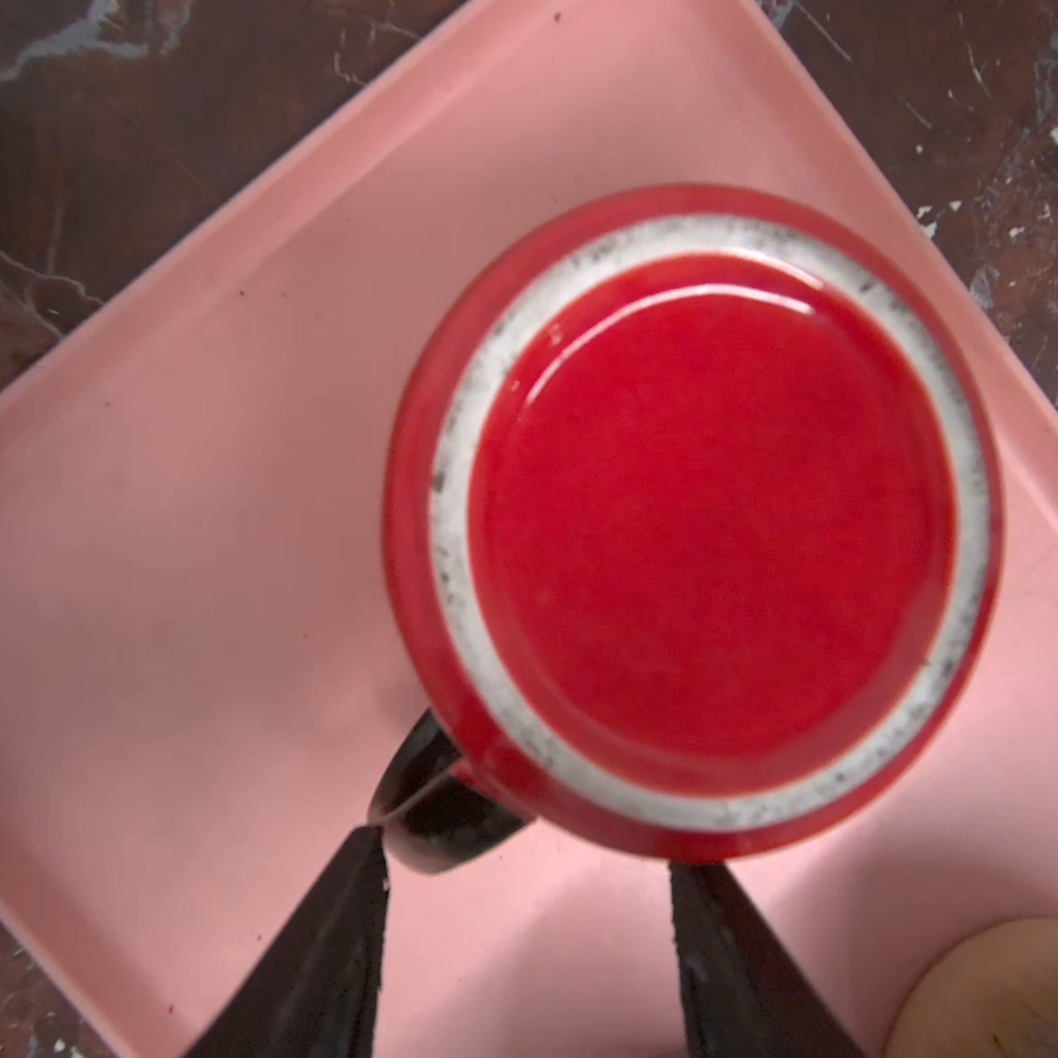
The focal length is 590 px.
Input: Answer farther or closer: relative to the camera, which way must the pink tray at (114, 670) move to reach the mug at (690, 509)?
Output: closer
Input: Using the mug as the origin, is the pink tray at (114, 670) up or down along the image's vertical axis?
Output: down
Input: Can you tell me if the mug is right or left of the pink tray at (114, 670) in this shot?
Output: right
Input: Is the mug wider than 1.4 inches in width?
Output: yes
